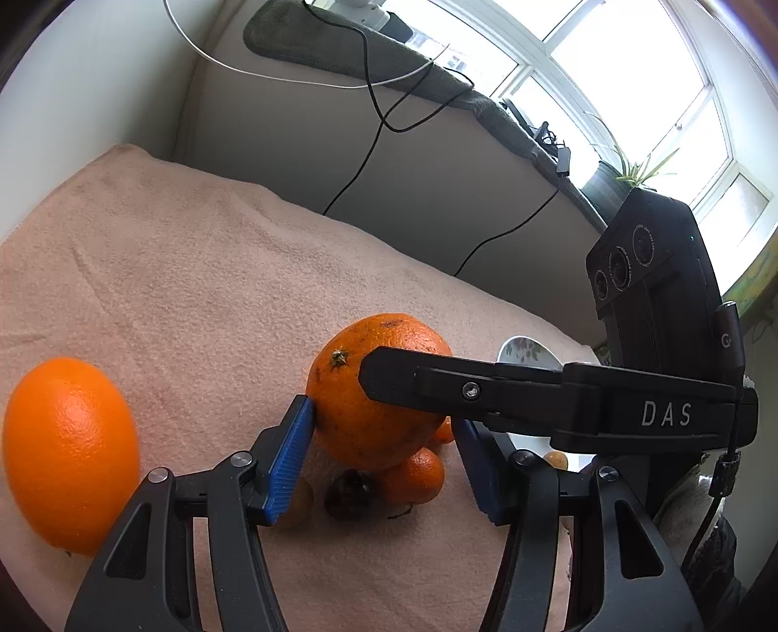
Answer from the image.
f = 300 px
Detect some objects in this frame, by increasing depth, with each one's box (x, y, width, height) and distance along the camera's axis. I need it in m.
dark purple fruit: [324, 469, 51, 52], 0.119 m
green potted plant: [582, 113, 96, 110], 0.451 m

